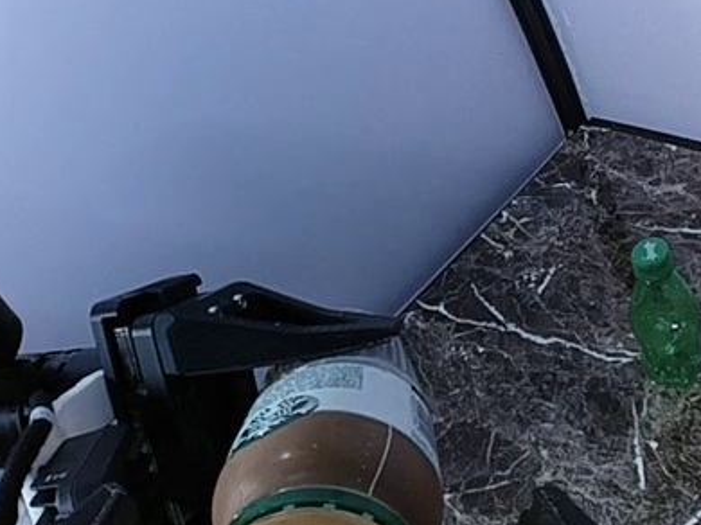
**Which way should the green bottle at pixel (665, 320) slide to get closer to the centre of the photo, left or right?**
Left.

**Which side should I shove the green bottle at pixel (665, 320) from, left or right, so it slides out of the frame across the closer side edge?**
Left.

